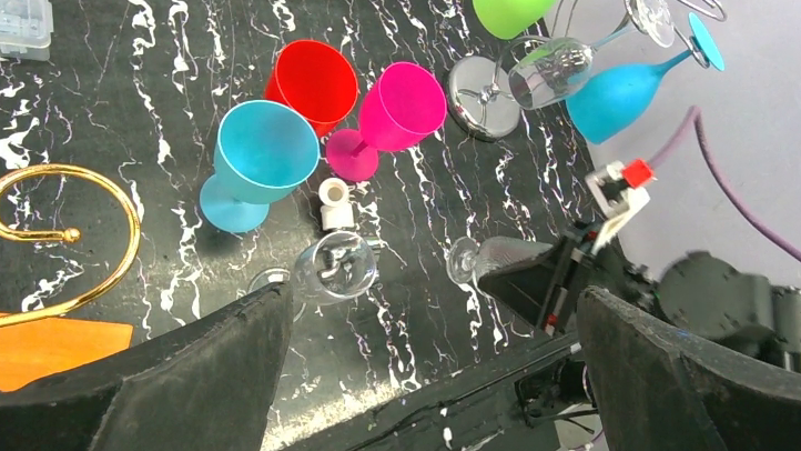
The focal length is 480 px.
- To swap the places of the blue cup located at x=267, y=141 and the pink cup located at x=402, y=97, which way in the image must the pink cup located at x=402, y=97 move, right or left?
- Left.
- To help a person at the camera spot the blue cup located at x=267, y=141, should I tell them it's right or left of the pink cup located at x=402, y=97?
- Left.
